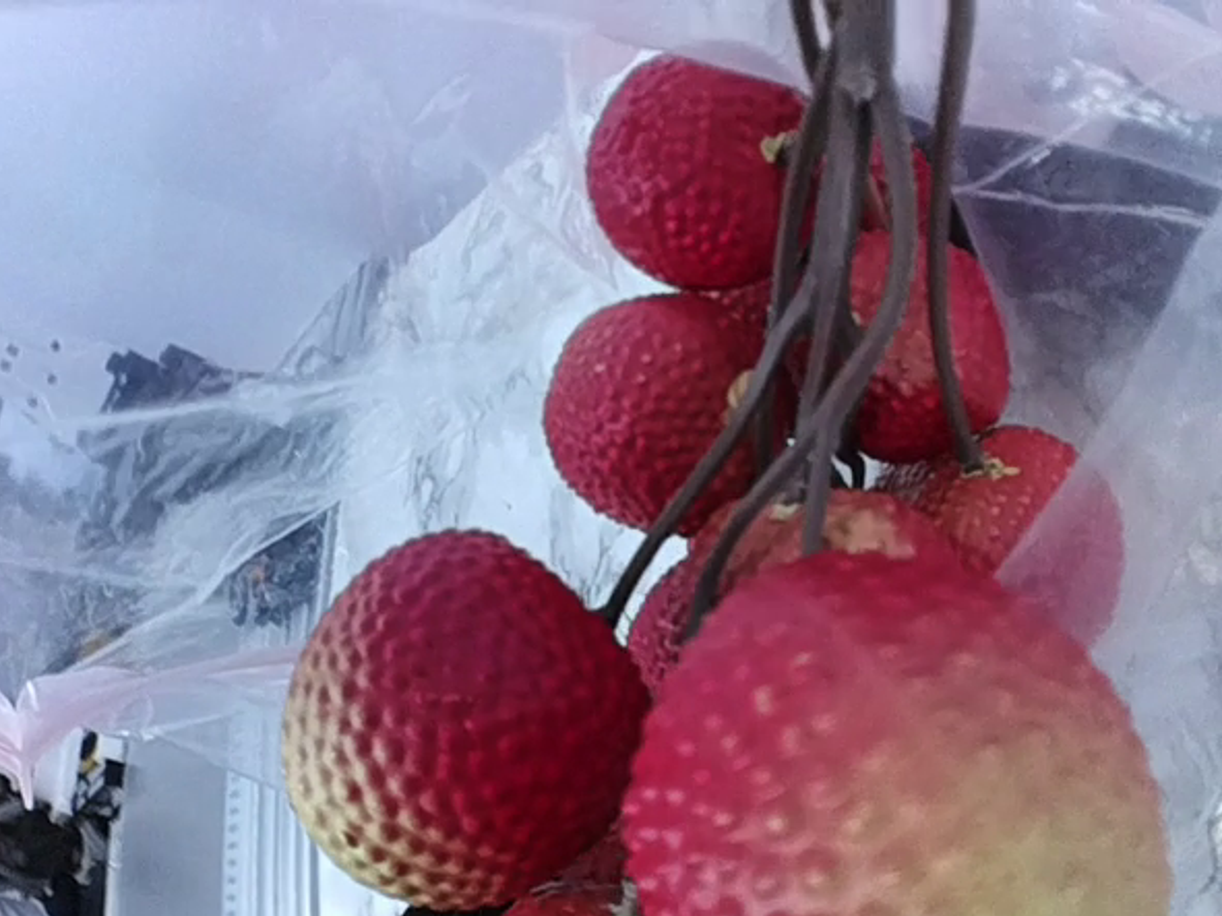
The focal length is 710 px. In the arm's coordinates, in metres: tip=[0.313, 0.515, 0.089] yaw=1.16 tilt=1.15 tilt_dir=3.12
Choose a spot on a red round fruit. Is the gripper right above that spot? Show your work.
Red round fruit: at (685, 176)
Where the gripper would land: (836, 850)
Error right in the picture ≈ 0.041 m (measured in the arm's xy plane; from this camera angle, the point appears left of the landing spot)
Error up in the picture ≈ 0.079 m
Picture right, in the arm's axes = (cos(yaw), sin(yaw)) = (cos(1.16), sin(1.16)) = (0.399, 0.917)
Picture up, in the arm's axes = (-sin(yaw), cos(yaw)) = (-0.917, 0.399)
Move = error right * picture right + error up * picture up = 0.041 * (0.399, 0.917) + 0.079 * (-0.917, 0.399) = (-0.056, 0.069) m
Goal = tip + move = (0.313, 0.515) + (-0.056, 0.069) = (0.257, 0.584) m
Distance to move = sqrt((-0.056)^2 + 0.069^2) = 0.089 m
Lined up (within 0.02 m)? 0.089 >= 0.02, so no
